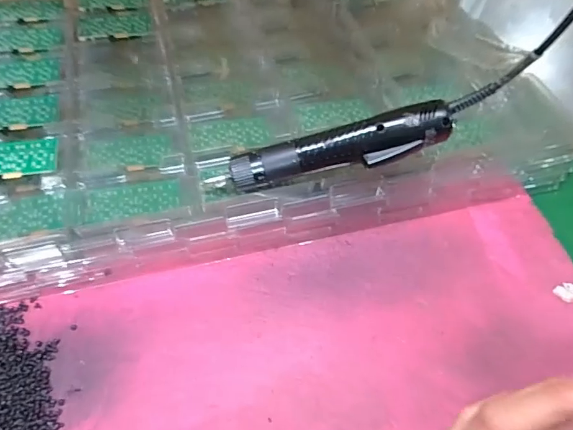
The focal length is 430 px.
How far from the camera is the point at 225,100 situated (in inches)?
20.45

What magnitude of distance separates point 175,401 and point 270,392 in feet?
0.267

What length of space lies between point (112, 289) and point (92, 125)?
7.41 inches

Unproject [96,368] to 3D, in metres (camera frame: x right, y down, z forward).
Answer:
(-0.170, 0.137, 0.368)

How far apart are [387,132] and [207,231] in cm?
18.2

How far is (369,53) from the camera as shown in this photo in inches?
21.12

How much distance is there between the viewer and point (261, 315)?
405mm

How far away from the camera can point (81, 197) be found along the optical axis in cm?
41.2

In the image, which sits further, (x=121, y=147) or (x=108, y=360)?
(x=121, y=147)

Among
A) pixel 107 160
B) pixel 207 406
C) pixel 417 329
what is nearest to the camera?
pixel 207 406

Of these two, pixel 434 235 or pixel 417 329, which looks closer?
pixel 417 329

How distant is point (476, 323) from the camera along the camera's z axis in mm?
407

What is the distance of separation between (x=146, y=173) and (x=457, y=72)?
0.380 meters

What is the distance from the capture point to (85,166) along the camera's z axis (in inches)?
17.07

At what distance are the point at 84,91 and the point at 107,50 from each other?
0.072 metres

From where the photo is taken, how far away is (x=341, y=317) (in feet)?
1.325

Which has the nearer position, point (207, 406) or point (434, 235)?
point (207, 406)

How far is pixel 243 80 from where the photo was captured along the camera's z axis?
0.534 meters

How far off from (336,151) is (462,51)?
13.0 cm

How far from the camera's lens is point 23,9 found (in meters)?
0.560

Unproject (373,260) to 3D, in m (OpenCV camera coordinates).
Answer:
(0.084, 0.045, 0.439)

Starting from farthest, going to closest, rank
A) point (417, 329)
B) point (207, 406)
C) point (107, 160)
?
point (107, 160) > point (417, 329) > point (207, 406)

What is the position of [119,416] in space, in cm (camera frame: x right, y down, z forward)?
(-14.0, 16.8, 34.5)
